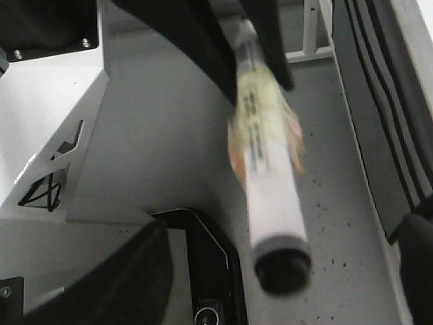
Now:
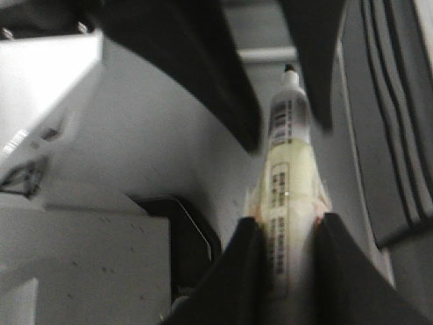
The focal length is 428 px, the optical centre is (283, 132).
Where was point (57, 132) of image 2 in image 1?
[70, 144]
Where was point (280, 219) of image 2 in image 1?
moved
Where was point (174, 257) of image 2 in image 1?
[193, 266]
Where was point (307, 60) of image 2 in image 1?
moved
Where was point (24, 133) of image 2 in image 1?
[41, 145]
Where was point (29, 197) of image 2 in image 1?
[51, 210]
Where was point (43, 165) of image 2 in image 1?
[60, 177]
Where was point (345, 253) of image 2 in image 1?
on the gripper
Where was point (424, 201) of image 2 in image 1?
[422, 183]
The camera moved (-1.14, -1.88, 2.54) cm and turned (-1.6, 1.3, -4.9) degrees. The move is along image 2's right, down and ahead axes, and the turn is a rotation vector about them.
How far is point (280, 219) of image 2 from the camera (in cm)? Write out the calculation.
Match in image 1: it moved, so can't triangulate
Estimated depth ≈ 10.8 cm
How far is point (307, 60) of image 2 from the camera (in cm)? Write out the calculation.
Match in image 1: it moved, so can't triangulate
Estimated depth ≈ 12.5 cm
